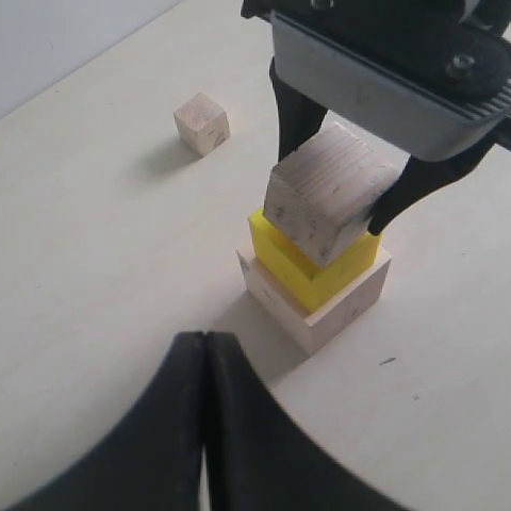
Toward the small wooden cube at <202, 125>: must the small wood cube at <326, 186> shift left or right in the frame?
left
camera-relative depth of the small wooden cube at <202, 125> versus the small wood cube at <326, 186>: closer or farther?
farther
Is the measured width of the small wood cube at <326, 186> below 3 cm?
no
